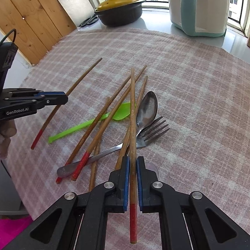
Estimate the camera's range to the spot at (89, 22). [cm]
It's about 42.3 centimetres away.
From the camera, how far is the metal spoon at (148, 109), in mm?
It's 166 millimetres away.
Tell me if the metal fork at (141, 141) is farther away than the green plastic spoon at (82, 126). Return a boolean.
False
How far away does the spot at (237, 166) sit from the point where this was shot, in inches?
The camera is 4.5 inches from the spot at (237, 166).
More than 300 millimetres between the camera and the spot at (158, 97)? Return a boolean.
False
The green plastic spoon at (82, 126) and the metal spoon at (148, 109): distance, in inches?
It comes to 4.2 inches.
